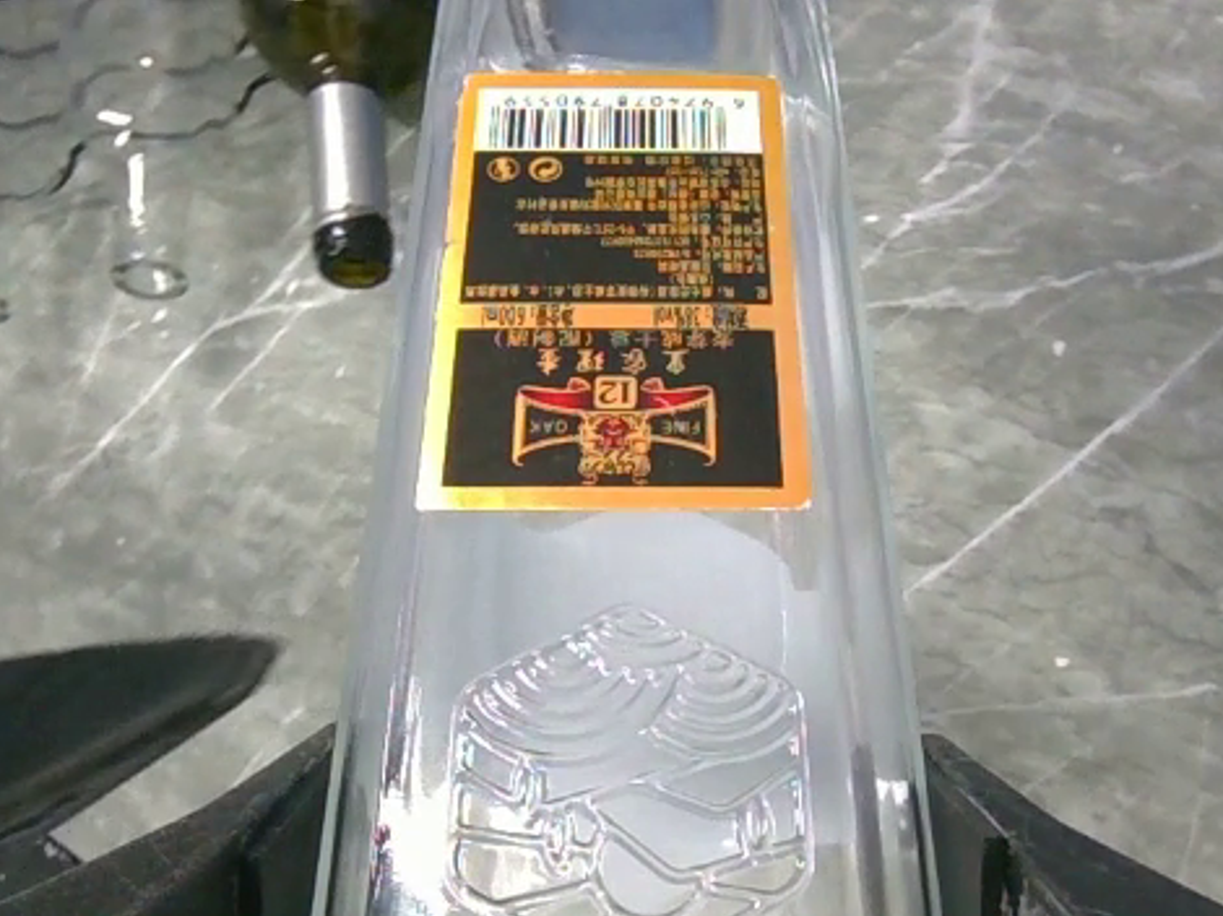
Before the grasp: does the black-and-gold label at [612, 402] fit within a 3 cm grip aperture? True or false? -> false
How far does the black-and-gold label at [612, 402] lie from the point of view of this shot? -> 13.5 cm
